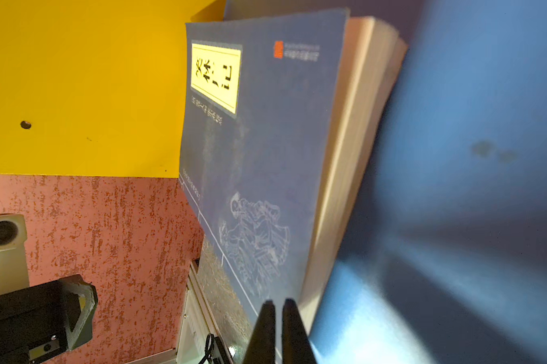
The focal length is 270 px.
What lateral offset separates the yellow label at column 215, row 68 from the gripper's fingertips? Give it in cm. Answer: left by 3.4 centimetres
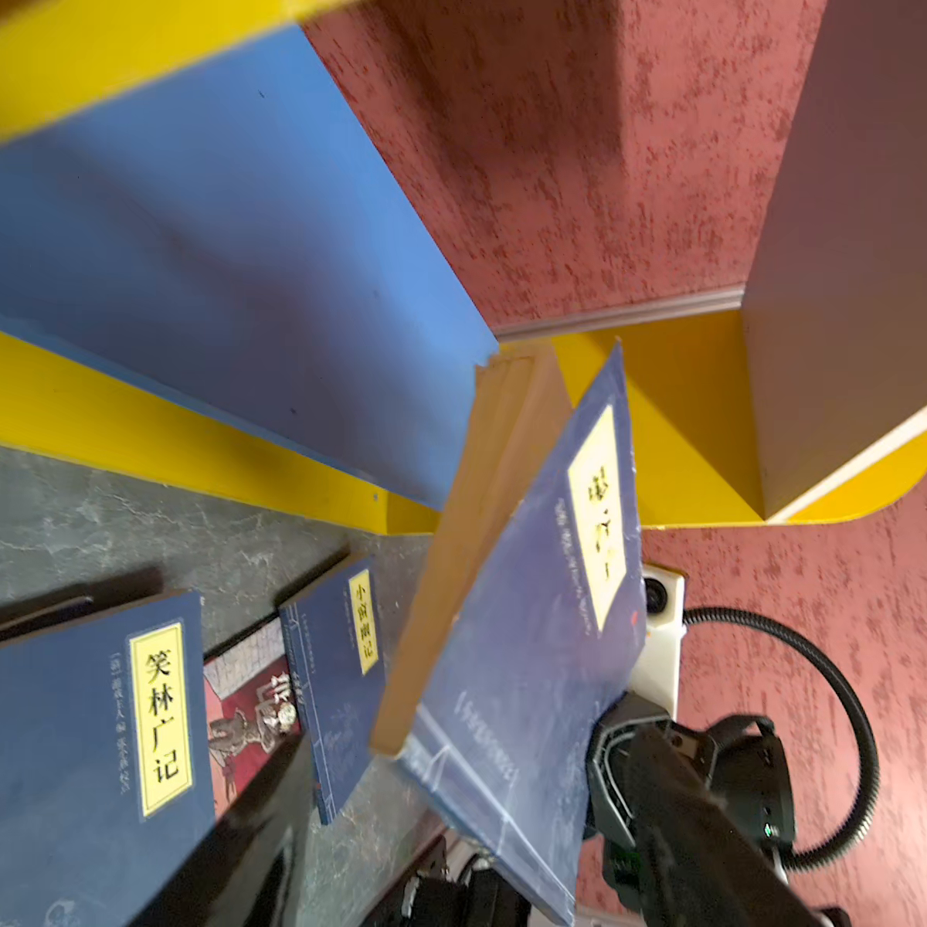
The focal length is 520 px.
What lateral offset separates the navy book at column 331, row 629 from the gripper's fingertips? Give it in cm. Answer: left by 12.3 centimetres
